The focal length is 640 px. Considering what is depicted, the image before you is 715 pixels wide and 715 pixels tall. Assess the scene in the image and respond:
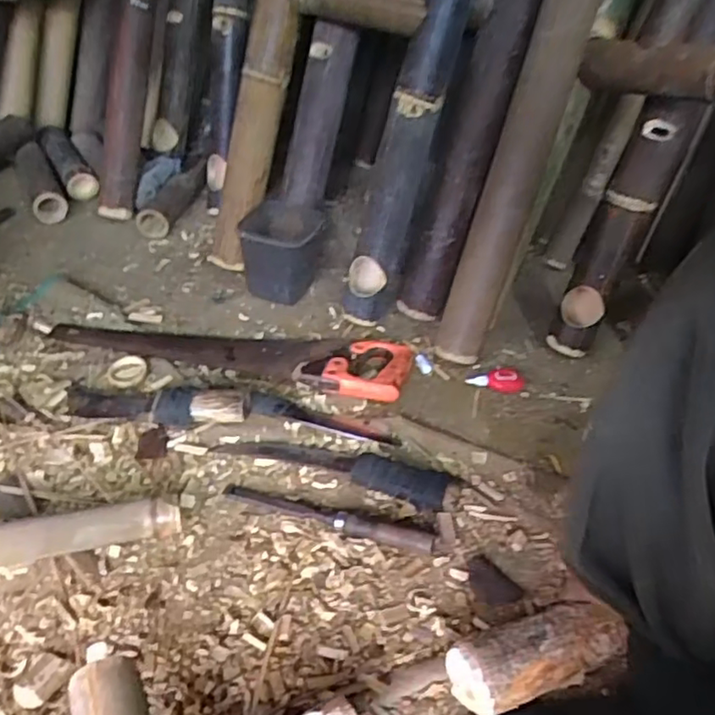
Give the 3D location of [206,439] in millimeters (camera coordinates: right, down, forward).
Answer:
(-185, 100, 779)

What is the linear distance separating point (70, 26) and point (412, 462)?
1.115 meters

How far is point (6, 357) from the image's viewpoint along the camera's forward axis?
85.3cm

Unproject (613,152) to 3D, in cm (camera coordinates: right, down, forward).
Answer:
(43.6, -34.8, 108.2)

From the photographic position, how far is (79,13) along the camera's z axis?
1.242 meters

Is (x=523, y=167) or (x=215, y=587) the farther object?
(x=523, y=167)

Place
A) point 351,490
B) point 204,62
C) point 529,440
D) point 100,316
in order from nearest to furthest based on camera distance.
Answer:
point 351,490 < point 529,440 < point 100,316 < point 204,62

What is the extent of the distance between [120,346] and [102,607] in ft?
1.280

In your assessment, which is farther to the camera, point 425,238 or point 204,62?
point 204,62

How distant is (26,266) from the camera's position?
1.025 metres

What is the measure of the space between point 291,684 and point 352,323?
1.797 ft

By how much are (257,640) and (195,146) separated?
3.349 ft

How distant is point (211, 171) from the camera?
1.200 metres

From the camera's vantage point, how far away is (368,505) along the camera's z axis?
2.392 feet

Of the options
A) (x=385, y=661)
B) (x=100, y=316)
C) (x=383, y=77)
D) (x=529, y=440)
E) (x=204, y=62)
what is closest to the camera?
(x=385, y=661)

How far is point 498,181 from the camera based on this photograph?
2.793ft

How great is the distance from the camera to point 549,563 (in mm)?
685

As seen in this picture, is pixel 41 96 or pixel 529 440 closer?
pixel 529 440

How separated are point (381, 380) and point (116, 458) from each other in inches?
13.62

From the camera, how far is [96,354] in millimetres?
873

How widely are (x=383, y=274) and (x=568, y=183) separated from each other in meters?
0.402

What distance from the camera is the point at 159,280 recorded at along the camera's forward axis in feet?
3.408

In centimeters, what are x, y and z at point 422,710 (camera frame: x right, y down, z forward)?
(5.7, 30.8, 55.6)
